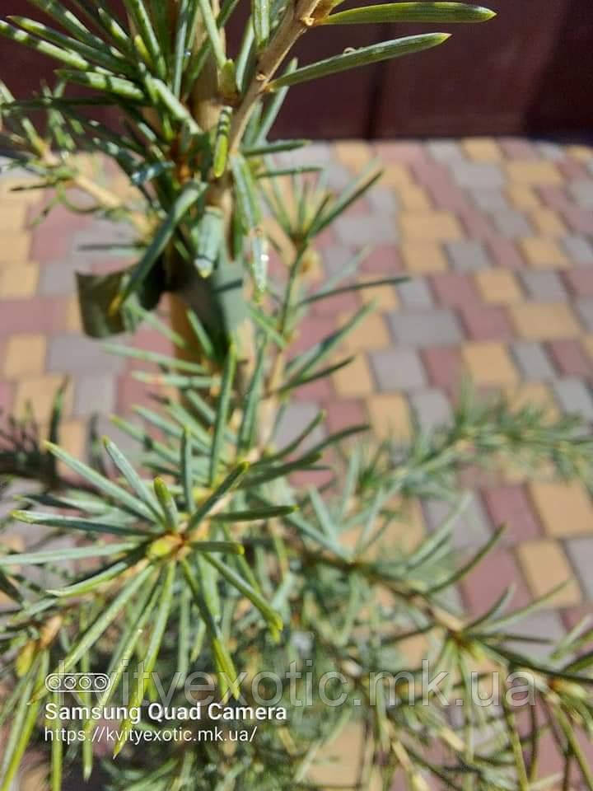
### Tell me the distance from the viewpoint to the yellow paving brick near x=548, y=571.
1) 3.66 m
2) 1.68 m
2

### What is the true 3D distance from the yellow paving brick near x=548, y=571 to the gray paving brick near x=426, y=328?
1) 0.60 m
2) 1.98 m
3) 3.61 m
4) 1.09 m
1

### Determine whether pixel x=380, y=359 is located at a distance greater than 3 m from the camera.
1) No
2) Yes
1

